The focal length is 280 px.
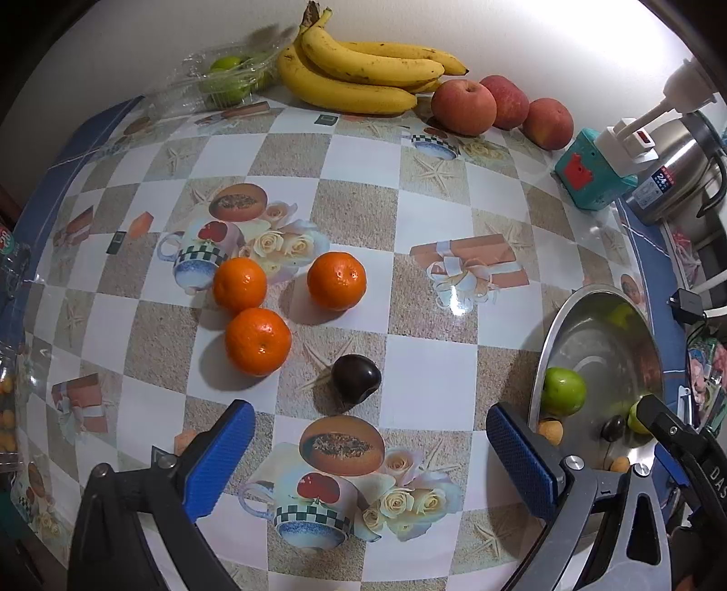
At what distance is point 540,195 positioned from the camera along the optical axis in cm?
24.2

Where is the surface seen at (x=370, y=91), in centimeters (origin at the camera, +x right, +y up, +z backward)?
(0.2, 23.6, -21.7)

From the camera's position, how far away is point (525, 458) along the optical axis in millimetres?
72

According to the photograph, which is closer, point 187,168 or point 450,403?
point 450,403

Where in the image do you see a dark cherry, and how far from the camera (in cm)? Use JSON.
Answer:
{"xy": [356, 378], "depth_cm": 15.4}

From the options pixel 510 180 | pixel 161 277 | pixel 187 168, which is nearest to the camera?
pixel 161 277

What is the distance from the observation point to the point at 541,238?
223 mm

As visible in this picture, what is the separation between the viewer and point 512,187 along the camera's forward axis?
23.7 centimetres

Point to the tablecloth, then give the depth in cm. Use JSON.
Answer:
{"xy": [432, 359], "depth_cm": 18.4}

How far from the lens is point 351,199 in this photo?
208 mm

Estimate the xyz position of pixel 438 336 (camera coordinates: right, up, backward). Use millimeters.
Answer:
(48, -11, -189)

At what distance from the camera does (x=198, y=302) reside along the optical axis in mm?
175

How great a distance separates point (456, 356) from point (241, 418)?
144 mm

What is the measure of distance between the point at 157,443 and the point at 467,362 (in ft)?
0.76

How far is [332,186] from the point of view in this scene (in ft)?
0.69

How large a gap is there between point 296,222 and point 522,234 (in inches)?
7.81

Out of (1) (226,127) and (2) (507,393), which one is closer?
(2) (507,393)

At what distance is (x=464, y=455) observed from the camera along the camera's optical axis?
6.61 inches

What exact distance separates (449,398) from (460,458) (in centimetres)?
4.4
